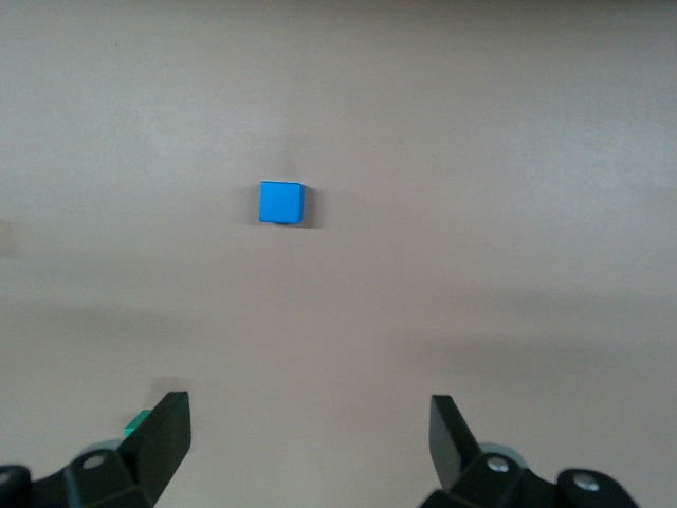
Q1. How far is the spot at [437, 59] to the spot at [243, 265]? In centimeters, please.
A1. 36.6

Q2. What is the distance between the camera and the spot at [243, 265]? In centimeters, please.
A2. 55.9

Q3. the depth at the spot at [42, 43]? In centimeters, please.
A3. 53.1

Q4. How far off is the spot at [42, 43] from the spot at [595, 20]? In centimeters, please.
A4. 70.2

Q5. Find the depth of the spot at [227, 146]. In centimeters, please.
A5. 53.8

